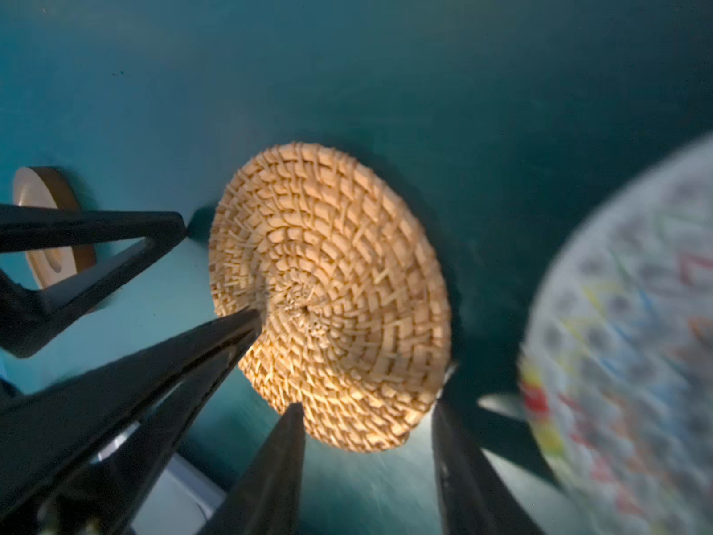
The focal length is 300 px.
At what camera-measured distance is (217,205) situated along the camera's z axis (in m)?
0.129

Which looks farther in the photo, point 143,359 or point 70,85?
point 70,85

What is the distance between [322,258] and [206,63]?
0.086 m

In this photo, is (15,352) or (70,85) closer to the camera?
(15,352)

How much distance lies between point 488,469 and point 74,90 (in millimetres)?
257

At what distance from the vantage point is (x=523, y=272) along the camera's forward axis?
0.074 meters

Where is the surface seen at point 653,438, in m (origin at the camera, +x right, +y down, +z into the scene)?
(0.063, 0.034, 0.065)

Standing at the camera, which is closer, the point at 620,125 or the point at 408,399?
the point at 620,125

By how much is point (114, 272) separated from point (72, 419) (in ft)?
0.250

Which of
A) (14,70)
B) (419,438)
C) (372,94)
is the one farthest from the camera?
(14,70)

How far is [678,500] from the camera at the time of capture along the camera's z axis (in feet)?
0.215

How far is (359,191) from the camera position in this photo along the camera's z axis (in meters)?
0.086

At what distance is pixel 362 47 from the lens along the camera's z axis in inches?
3.15

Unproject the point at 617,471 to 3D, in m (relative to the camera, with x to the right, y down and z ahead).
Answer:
(0.060, 0.043, 0.071)

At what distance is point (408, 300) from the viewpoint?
0.283ft

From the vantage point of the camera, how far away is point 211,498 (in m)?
0.185

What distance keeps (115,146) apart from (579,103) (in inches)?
8.14

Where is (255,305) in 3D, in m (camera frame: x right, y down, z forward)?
(-0.040, 0.014, 0.121)

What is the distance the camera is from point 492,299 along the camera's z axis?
0.261ft

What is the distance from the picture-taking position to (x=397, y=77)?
0.077 m

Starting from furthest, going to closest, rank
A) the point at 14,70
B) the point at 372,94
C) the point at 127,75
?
the point at 14,70
the point at 127,75
the point at 372,94

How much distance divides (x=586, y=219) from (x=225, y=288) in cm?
12.5

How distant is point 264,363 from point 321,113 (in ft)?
0.304
